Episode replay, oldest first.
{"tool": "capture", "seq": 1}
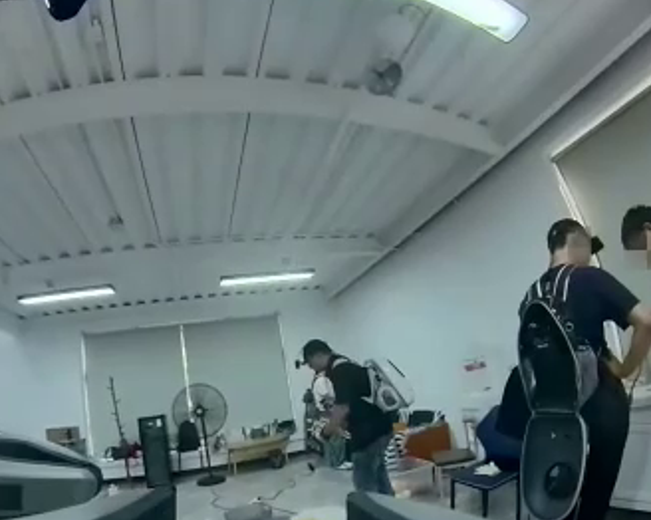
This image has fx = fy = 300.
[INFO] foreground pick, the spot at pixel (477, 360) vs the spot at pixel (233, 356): The spot at pixel (477, 360).
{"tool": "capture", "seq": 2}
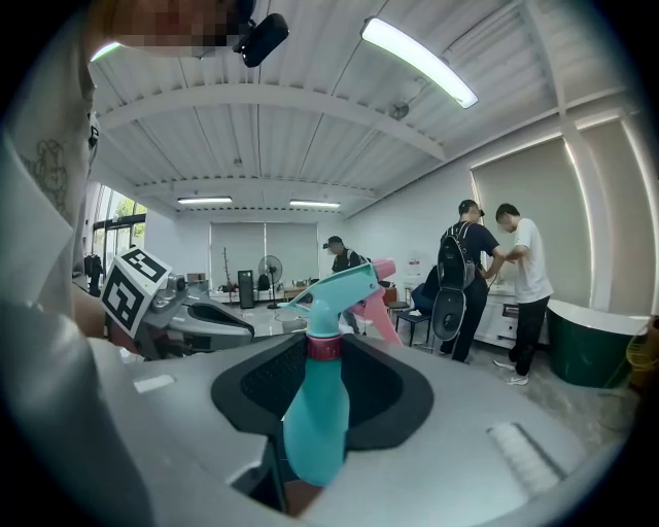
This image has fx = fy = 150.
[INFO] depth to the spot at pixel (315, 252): 5.12 metres.
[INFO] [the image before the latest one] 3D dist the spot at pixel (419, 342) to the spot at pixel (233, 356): 2.93 metres.
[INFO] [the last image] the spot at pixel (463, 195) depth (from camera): 1.81 metres.
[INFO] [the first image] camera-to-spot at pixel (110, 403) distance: 3.54 metres.
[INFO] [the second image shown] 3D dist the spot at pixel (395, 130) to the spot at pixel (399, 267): 2.51 metres.
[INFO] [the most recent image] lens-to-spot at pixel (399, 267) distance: 3.15 metres.
